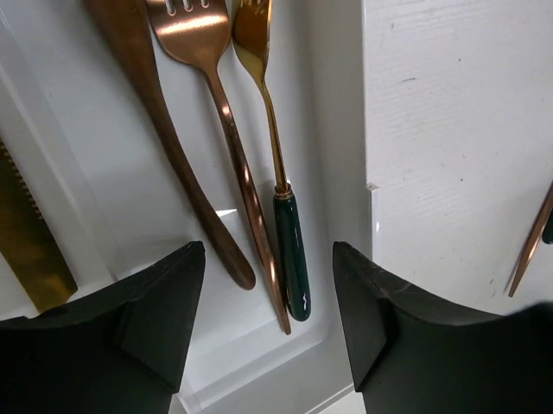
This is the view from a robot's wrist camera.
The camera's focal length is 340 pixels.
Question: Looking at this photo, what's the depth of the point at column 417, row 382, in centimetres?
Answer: 6.3 centimetres from the camera.

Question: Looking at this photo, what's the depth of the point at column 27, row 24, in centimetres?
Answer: 9.8 centimetres from the camera.

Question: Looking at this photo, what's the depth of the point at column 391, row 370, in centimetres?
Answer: 7.2 centimetres from the camera.

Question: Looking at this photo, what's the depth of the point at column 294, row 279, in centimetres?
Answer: 17.7 centimetres from the camera.

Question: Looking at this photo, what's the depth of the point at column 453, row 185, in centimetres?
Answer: 23.5 centimetres from the camera.

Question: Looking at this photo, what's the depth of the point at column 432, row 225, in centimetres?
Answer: 24.4 centimetres from the camera.

